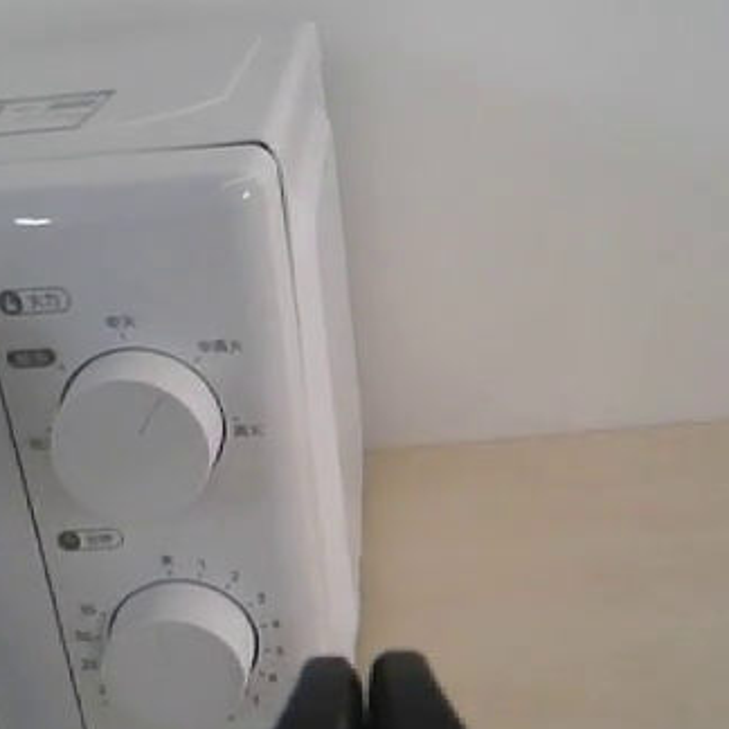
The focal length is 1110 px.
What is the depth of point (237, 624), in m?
0.331
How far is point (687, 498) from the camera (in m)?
0.598
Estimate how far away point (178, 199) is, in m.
0.281
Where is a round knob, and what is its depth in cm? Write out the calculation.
Pixel: (136, 439)
Edges: (104, 516), (169, 355)
Size in pixels = sqrt((169 - 104)**2 + (516 - 355)**2) = 174 px
True size ~ 4.8 cm
Distance from the camera = focal length * true size / size in pixels = 1110 * 4.8 / 174 = 30.6 cm
